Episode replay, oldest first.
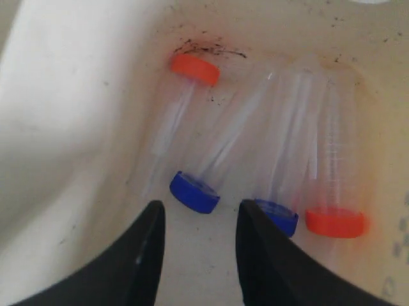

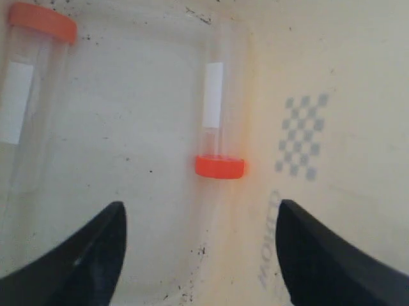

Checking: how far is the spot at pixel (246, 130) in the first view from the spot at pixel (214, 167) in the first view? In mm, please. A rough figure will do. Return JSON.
{"result_mm": 34}
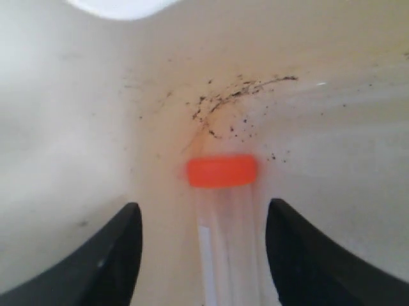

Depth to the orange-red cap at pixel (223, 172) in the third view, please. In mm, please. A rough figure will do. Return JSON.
{"result_mm": 153}
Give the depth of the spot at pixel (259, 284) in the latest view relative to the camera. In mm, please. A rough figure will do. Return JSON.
{"result_mm": 158}
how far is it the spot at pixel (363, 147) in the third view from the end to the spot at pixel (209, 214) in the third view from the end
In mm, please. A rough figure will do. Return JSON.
{"result_mm": 111}
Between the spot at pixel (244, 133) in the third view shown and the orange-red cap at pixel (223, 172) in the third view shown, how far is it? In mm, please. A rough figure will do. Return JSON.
{"result_mm": 25}
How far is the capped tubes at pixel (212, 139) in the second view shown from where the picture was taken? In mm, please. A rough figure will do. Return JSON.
{"result_mm": 225}
